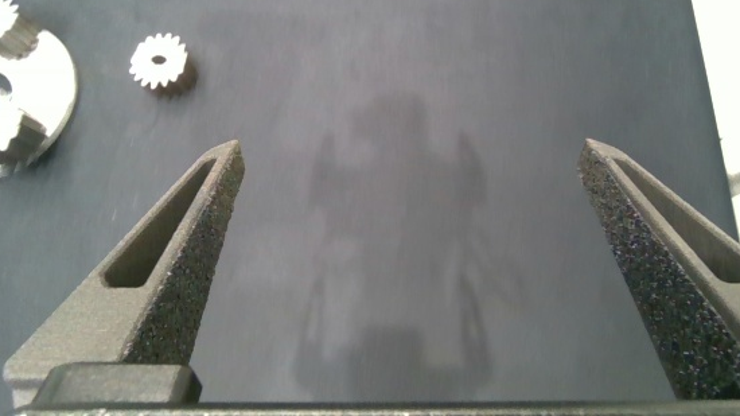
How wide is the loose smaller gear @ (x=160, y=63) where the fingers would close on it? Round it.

4 cm

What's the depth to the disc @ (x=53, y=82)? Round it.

35 cm

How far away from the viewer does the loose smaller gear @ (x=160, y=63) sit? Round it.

34 cm

